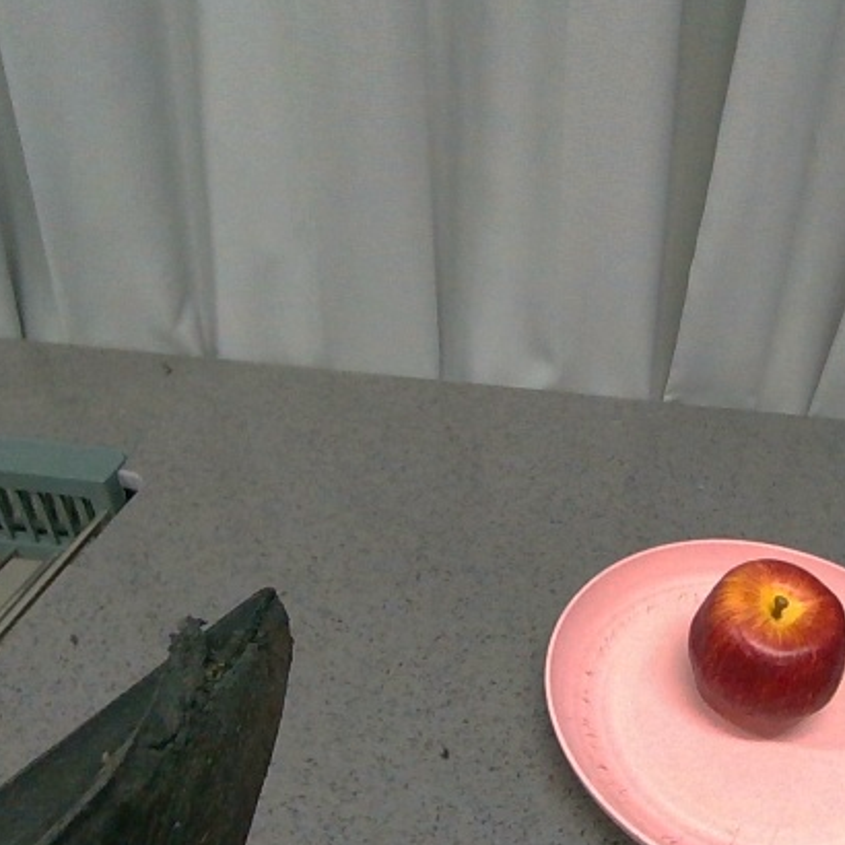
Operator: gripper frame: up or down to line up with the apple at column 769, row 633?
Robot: Down
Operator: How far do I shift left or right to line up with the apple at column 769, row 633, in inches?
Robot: Right: 3.8 in
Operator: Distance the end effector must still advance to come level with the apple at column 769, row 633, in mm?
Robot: Approximately 221 mm
